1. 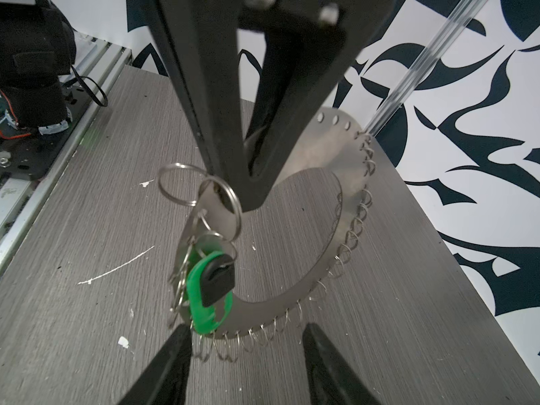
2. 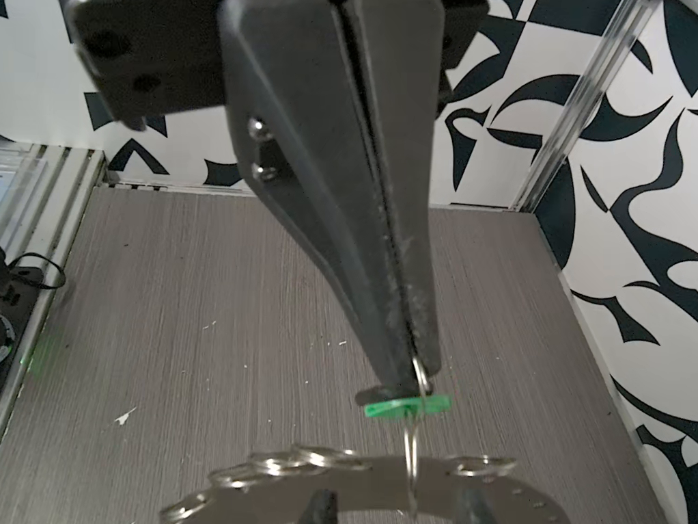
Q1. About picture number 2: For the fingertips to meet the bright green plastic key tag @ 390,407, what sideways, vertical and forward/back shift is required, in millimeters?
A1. left by 1 millimetre, up by 7 millimetres, forward by 20 millimetres

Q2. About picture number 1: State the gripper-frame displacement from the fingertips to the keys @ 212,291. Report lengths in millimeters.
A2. left by 15 millimetres, up by 11 millimetres, forward by 12 millimetres

